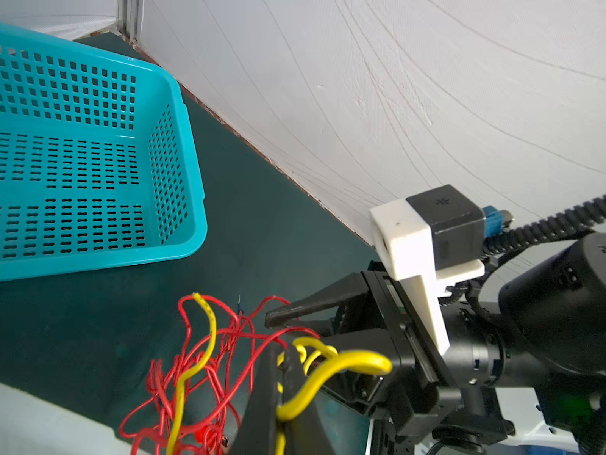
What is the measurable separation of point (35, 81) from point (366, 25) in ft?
1.469

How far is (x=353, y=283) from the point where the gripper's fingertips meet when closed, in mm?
111

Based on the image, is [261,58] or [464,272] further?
[261,58]

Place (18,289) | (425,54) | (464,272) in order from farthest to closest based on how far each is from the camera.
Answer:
(425,54) > (18,289) > (464,272)

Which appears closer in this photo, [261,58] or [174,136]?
[174,136]

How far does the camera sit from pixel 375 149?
503 mm

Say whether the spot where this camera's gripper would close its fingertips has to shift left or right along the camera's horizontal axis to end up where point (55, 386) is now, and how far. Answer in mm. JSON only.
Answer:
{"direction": "left", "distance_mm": 224}

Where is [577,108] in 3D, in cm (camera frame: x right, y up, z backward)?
(36.7, 15.1, -38.1)

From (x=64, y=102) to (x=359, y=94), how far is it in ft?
1.438

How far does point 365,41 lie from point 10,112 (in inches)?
19.49

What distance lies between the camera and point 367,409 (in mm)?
189

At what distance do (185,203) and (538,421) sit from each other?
1.463 feet

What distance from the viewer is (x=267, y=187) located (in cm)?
48.6

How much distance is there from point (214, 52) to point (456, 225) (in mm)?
537

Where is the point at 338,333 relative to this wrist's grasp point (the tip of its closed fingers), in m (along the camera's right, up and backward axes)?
(0.035, -0.027, -0.101)

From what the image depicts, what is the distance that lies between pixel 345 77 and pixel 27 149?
1.542 feet

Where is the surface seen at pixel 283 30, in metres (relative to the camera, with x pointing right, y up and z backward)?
(-0.036, 0.314, -0.423)

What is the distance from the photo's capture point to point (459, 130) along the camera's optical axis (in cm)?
44.0

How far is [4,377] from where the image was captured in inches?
8.01

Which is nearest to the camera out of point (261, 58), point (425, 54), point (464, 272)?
point (464, 272)

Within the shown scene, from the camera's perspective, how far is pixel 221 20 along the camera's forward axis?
441 millimetres

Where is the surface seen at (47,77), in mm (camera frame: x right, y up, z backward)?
(-307, 168, -270)

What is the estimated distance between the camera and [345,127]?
19.44 inches

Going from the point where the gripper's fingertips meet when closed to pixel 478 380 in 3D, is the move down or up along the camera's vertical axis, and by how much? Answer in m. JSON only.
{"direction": "down", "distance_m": 0.051}

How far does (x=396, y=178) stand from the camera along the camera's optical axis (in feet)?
1.724

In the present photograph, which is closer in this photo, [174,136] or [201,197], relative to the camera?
[201,197]

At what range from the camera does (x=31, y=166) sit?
27.7 cm
